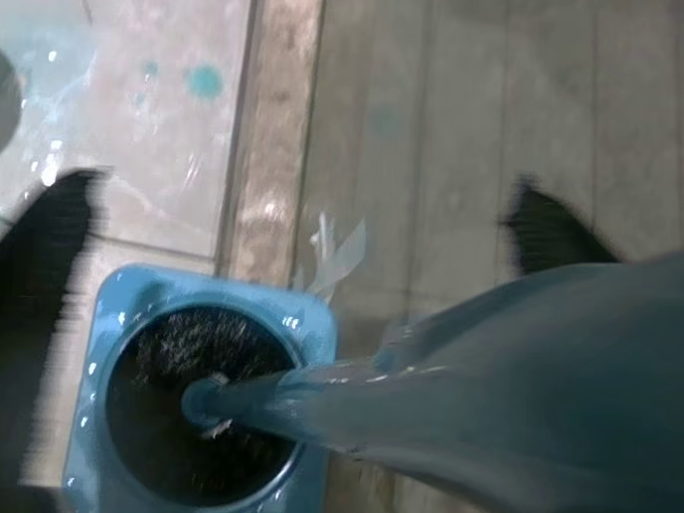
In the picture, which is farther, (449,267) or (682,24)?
(682,24)

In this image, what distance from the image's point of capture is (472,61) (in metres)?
0.493

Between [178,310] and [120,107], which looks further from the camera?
[120,107]

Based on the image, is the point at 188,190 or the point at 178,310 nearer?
the point at 178,310

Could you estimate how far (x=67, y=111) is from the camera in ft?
1.390

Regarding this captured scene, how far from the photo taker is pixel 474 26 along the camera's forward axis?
50.2cm

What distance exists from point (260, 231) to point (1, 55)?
9.05 inches

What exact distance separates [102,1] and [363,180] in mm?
241

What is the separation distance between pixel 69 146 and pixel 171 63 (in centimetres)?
10.2

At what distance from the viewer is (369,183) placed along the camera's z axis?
0.437m

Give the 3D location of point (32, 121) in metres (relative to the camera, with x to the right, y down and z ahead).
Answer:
(-0.217, -0.095, 0.413)

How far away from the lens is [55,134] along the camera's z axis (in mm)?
417

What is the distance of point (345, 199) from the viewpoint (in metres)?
0.426

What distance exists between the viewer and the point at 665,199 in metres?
0.551

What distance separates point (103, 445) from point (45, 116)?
278mm

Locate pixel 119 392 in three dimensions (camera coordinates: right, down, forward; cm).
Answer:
(-8.6, 5.2, 23.7)

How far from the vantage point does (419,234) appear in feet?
1.469
